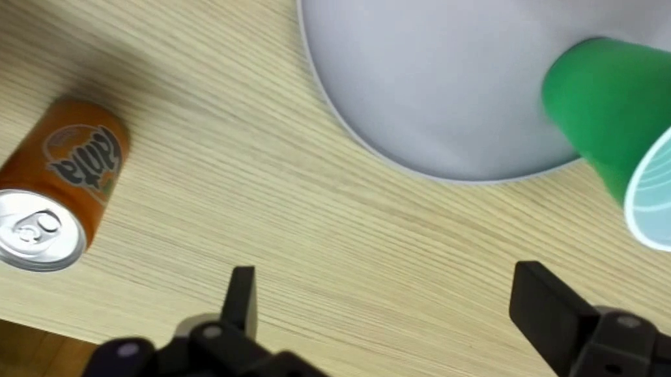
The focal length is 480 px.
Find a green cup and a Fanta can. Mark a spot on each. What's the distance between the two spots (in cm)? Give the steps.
Green cup: pixel (610, 114), depth ≈ 23.9 cm
Fanta can: pixel (83, 155), depth ≈ 26.0 cm
Offset across the image ≈ 27.5 cm
Depth offset = 26.0 - 23.9 = 2.1 cm
Straight-line distance = √(offset across the image² + depth offset²) = √(27.5² + 2.1²) = 27.6 cm
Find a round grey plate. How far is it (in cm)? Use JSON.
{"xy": [446, 105], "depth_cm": 31.4}
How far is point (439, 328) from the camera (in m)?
0.463
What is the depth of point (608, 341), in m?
0.102
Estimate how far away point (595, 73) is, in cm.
26.4
